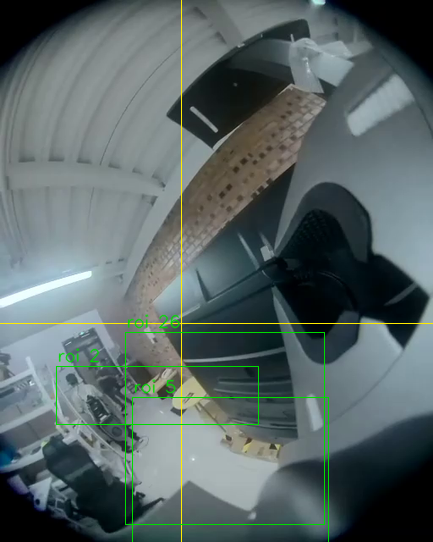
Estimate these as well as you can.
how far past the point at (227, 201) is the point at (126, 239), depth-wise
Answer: Approx. 704 millimetres.
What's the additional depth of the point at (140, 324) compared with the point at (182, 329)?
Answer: Approx. 1667 millimetres.
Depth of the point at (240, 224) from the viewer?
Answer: Approx. 199 millimetres.
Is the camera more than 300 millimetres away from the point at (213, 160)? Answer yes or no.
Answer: Yes.
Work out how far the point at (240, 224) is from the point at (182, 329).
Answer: Approx. 314 millimetres.
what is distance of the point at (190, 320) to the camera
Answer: Approx. 312 millimetres.
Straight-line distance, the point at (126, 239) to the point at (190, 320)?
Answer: Approx. 1739 millimetres.
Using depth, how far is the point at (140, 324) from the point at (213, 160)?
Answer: Approx. 2524 millimetres.
